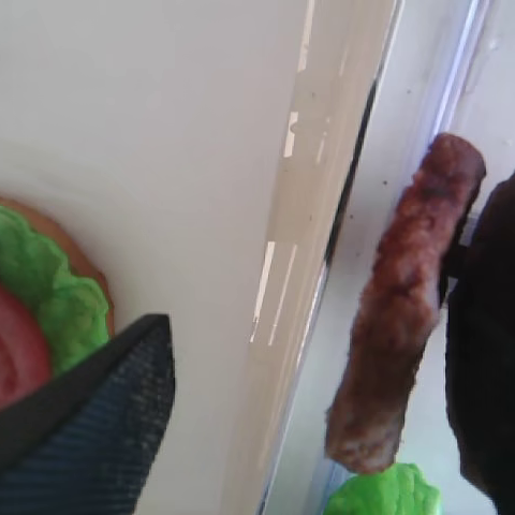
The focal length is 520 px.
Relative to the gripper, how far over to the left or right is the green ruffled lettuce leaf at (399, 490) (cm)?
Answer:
right 3.2
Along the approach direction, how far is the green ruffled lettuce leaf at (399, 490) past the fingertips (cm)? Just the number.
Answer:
4.1
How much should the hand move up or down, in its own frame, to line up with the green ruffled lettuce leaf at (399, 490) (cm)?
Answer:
down 8.8
